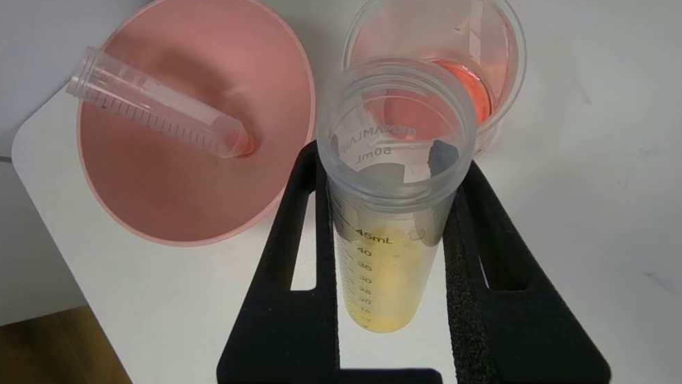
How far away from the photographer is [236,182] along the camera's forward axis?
31.4 cm

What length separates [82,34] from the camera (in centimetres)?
33.0

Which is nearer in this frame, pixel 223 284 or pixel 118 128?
pixel 118 128

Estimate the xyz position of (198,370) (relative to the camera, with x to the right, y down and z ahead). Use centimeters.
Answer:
(-10.2, 12.7, 32.4)

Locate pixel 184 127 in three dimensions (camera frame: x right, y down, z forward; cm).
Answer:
(-9.9, -4.1, 27.9)

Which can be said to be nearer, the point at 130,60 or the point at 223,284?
the point at 130,60

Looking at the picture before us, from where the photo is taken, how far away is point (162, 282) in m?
0.333

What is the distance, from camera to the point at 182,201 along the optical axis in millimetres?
296

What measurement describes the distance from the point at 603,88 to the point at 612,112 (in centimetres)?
1.6

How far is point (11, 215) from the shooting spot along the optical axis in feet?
1.537

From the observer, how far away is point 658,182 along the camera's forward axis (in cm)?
26.5

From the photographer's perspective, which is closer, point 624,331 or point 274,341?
point 274,341

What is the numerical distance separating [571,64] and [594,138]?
50mm

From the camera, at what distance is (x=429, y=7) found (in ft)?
0.713

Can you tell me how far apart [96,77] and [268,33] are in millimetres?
100

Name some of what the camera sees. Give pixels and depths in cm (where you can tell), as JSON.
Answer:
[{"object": "beaker", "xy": [436, 54]}, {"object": "yellow tube", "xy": [384, 269], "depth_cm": 12.2}, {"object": "pink bowl", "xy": [183, 199], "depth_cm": 29.8}]

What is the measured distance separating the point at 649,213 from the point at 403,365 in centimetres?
17.8

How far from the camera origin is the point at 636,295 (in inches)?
10.44
